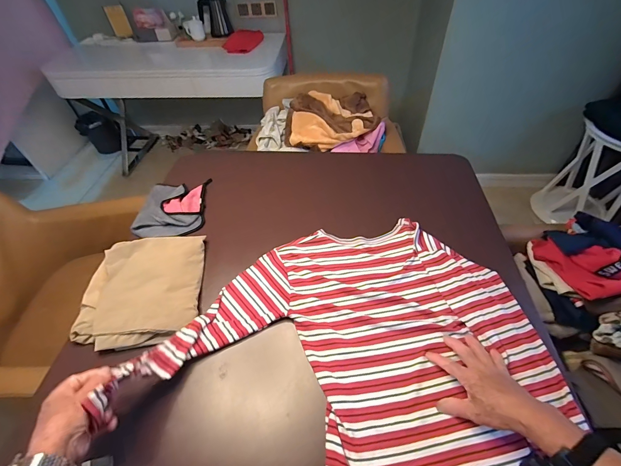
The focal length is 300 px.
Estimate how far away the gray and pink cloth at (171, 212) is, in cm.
86.2
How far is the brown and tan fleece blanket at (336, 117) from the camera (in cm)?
131.3
